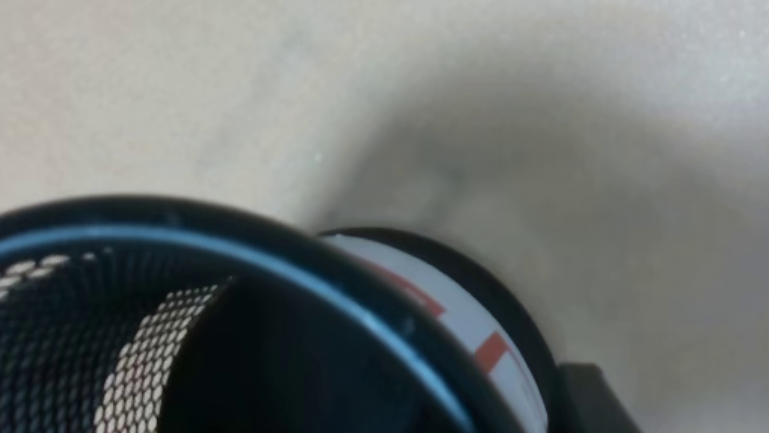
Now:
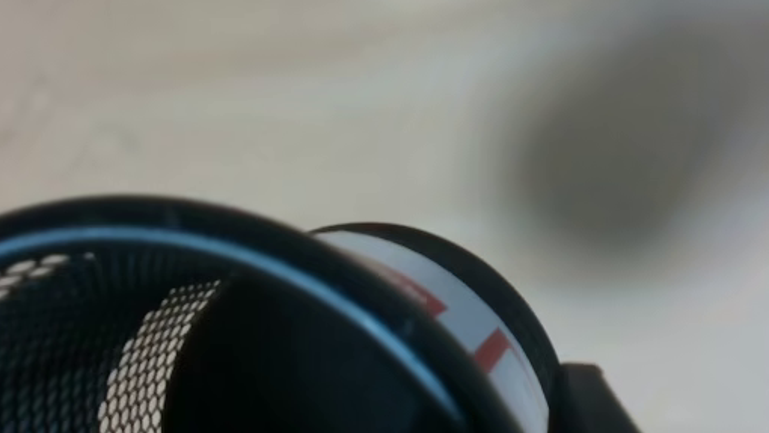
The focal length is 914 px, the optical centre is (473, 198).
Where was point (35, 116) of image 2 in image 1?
[298, 114]
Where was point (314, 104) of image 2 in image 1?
out of view
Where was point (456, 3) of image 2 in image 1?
out of view
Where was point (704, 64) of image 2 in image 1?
out of view
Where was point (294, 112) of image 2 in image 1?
[767, 136]
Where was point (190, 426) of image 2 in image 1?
moved
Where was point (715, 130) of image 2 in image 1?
out of view
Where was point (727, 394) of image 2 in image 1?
out of view
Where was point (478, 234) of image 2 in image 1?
out of view
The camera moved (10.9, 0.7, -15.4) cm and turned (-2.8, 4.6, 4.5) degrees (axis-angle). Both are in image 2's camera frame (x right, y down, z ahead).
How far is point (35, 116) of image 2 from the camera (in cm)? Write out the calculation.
In image 1: (298, 114)
Lens distortion: small
Corrected for the turn = (298, 114) rotated by (2.8, -4.6, -4.5) degrees = (211, 84)
Shift in x = 211 - 35 = 176 px
Pixels from centre = 211 - 473 = -262 px
Depth = (focal length * move right - pixels from centre * move ahead) / shift = (914 * 10.9 - (-262) * (-15.4)) / 176 = (9962.6 - 4034.8) / 176 = 5927.8 / 176 = 33.7 cm
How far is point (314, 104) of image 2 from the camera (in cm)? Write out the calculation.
In image 1: out of view, so can't triangulate
Depth by eye ≈ 34.1 cm
